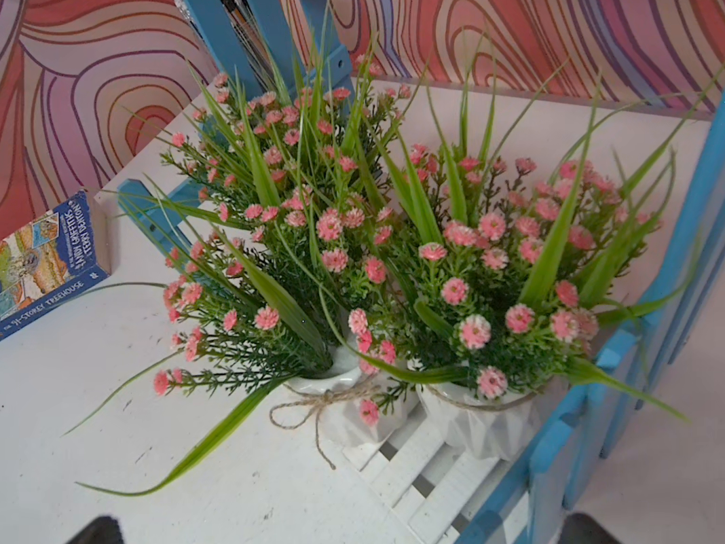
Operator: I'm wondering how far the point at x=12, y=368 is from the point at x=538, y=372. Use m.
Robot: 0.555
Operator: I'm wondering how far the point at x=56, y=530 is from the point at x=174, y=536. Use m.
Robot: 0.117
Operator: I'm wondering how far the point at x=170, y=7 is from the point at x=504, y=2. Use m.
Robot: 0.517
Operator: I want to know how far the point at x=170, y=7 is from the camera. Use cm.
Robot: 71.2
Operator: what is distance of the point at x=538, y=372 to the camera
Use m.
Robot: 0.194
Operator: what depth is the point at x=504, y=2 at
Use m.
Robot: 0.494
